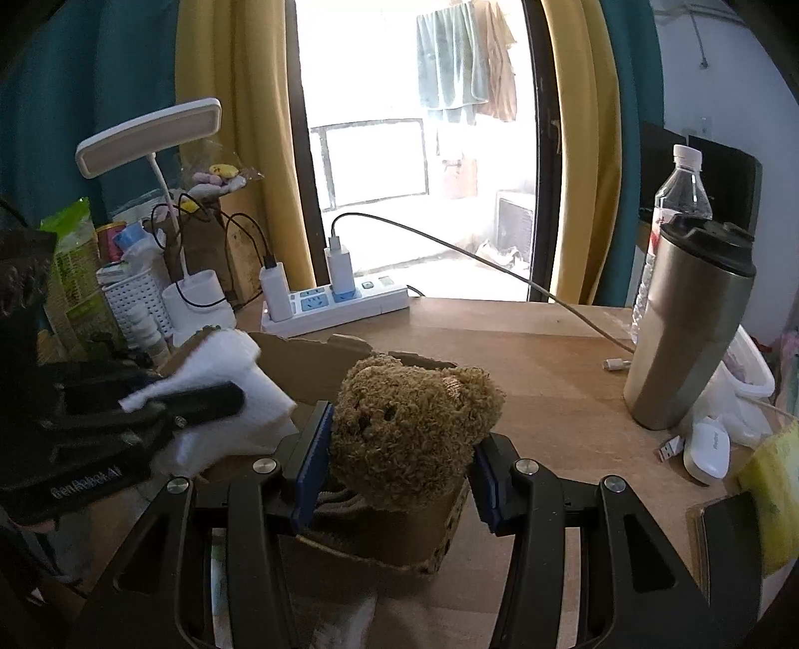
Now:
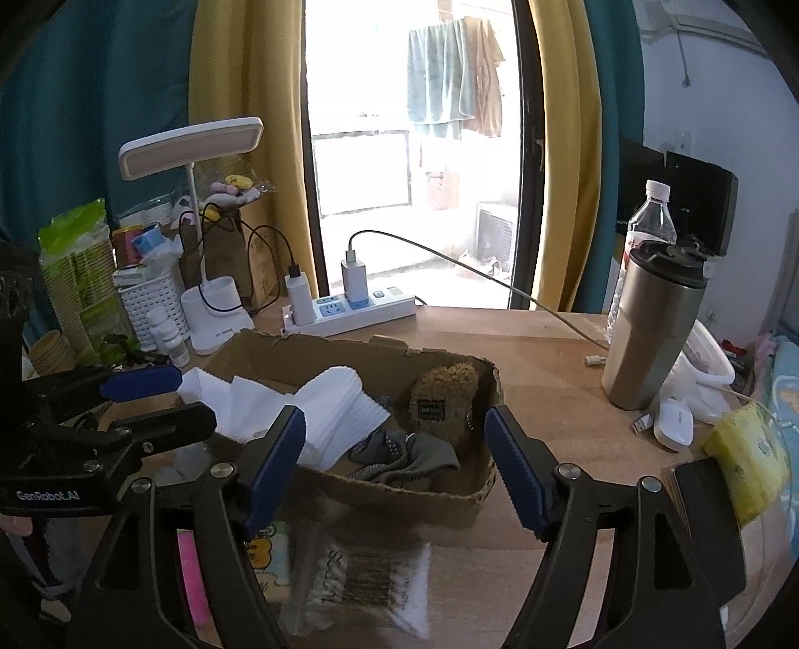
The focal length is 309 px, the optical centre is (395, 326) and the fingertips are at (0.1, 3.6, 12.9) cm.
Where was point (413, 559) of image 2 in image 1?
[346, 617]
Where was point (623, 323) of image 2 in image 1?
[652, 319]
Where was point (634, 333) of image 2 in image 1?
[667, 331]
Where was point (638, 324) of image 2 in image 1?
[671, 320]
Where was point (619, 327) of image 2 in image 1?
[648, 323]
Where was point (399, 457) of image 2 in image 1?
[345, 486]
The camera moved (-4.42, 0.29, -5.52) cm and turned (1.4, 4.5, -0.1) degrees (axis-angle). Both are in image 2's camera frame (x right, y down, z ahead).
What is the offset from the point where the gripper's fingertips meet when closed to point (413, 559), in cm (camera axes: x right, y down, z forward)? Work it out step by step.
In image 1: (346, 617)
Lens distortion: too large to triangulate
Depth by eye ≈ 14.9 cm
Right of the camera ≈ 1.1 cm
Down from the camera ≈ 14.3 cm
From the fingertips = (right, down, depth) - fingertips = (1.1, 14.3, 14.9) - (0.1, 3.6, 12.9) = (1.0, 10.7, 2.0) cm
If I closed now, would that point be between the fingertips? no
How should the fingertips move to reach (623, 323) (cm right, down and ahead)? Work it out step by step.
In image 1: (652, 319)
Lens distortion: too large to triangulate
Depth by eye ≈ 24.1 cm
Right of the camera ≈ 22.3 cm
Down from the camera ≈ -0.3 cm
From the fingertips = (right, down, depth) - fingertips = (22.3, -0.3, 24.1) - (0.1, 3.6, 12.9) = (22.2, -3.9, 11.2) cm
If I closed now, would that point be between the fingertips? no
